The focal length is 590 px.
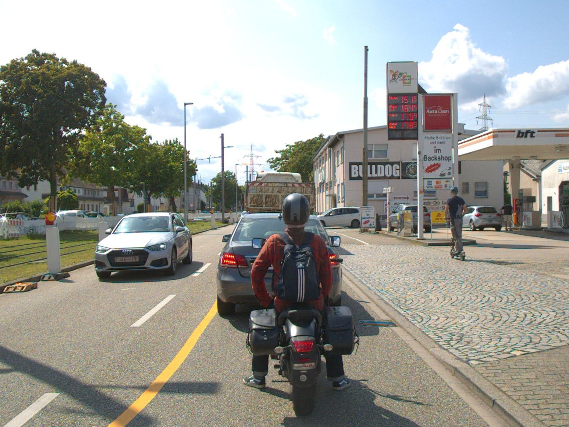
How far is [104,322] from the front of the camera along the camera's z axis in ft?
27.1

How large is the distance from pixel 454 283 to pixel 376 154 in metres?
38.9

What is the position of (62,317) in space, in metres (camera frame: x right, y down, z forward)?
(-3.33, 1.49, 8.96)

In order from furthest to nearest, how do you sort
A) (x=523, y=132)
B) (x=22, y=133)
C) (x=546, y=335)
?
(x=22, y=133), (x=523, y=132), (x=546, y=335)

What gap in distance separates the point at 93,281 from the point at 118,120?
155 feet

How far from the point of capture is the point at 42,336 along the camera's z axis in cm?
765

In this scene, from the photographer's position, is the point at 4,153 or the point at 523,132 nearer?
the point at 523,132

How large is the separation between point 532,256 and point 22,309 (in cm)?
1413

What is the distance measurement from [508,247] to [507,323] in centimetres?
1510

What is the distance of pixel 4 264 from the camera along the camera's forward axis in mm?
18676

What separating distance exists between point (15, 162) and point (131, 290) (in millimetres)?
29951

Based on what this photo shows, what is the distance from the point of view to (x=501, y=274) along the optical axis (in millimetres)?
12893

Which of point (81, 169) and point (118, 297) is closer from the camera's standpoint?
point (118, 297)

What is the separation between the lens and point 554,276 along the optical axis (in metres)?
12.4

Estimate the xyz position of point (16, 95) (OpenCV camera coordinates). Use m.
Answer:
(-17.28, -7.20, 38.45)

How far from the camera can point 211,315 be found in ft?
30.3

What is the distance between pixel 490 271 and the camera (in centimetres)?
1359

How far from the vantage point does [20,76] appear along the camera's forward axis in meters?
39.2

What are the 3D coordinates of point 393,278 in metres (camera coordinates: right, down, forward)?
(2.43, 1.37, 13.19)

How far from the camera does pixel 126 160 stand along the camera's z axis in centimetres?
5796

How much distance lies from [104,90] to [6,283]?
31.1 metres

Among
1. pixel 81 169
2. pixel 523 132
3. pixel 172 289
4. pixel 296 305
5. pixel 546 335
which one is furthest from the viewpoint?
pixel 81 169

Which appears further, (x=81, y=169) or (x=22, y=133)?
(x=81, y=169)
